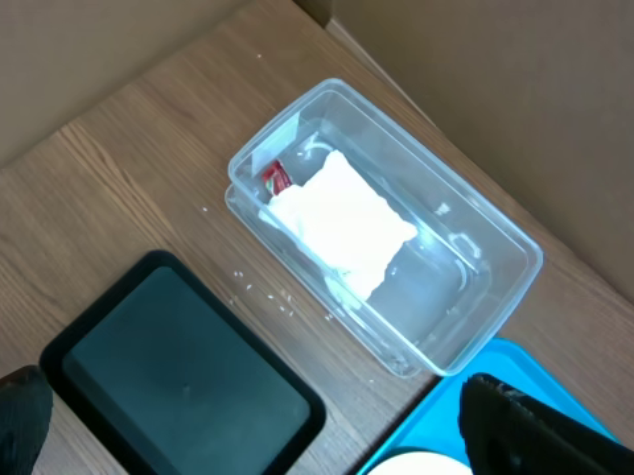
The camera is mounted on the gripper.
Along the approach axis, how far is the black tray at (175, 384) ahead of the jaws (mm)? I'd say 290 millimetres.
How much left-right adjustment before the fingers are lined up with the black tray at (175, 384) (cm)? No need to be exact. Should be 9 centimetres left.
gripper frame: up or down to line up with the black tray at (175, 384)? Shift down.
